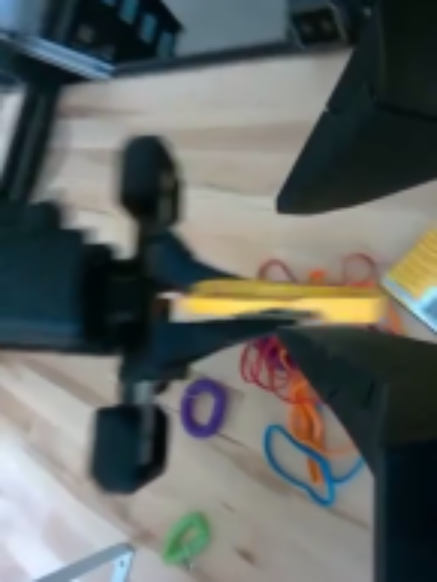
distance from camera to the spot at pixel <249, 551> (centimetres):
32.0
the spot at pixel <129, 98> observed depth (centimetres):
50.9
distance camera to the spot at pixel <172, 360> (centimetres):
19.7
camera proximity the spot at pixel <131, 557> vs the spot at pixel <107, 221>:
spot at pixel <131, 557>
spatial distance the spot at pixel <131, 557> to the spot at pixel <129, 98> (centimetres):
52.9
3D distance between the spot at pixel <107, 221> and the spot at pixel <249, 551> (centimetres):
38.6
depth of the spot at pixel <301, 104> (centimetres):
36.8
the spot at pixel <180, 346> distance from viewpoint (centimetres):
19.8
